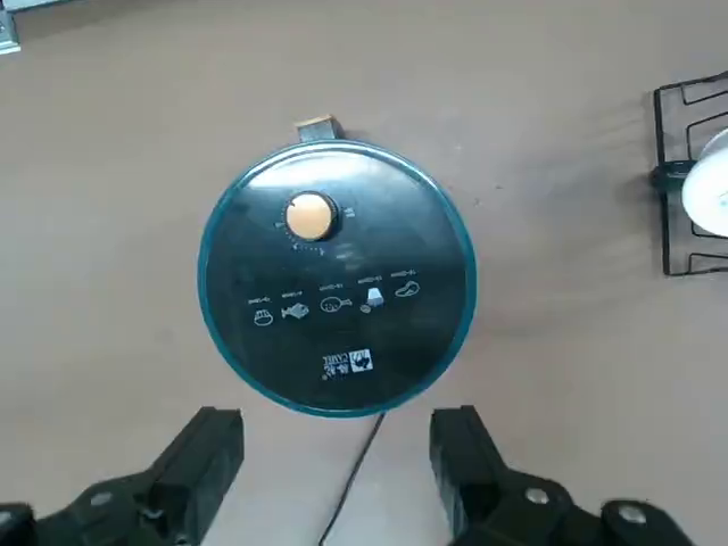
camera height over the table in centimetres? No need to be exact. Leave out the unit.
58
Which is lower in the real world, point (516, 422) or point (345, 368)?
point (516, 422)
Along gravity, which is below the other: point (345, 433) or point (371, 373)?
point (345, 433)
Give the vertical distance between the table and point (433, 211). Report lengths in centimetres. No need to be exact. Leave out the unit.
26
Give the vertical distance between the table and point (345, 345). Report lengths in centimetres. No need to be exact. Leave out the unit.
26
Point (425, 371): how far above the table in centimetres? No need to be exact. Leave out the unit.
26
